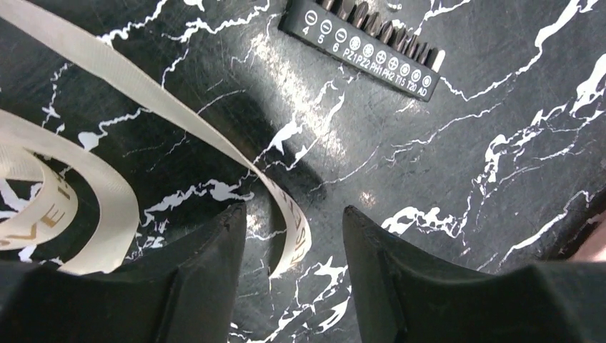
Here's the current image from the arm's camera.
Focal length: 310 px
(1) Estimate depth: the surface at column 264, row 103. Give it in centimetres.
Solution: around 13 cm
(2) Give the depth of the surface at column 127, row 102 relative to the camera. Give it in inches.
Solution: around 5 in
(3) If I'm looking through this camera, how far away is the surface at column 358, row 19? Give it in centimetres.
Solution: around 13 cm
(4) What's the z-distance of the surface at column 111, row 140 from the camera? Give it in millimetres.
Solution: around 123 mm
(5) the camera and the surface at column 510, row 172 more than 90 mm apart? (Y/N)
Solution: Y
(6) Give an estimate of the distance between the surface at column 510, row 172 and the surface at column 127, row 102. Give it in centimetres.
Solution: around 22 cm
